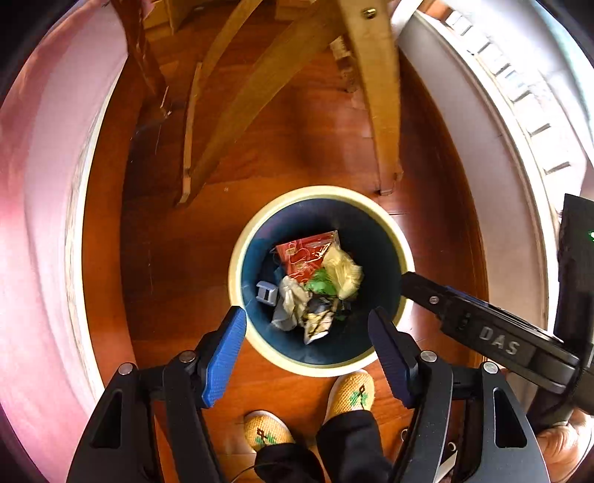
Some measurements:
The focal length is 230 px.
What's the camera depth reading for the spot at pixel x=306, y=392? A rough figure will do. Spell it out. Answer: Forty-six centimetres
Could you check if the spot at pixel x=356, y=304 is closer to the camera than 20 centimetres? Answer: No
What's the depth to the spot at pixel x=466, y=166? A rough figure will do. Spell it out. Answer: Fifty-one centimetres
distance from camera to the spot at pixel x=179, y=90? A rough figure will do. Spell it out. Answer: Forty-nine centimetres
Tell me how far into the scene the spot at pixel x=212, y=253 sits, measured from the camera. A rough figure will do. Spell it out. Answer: Forty-six centimetres
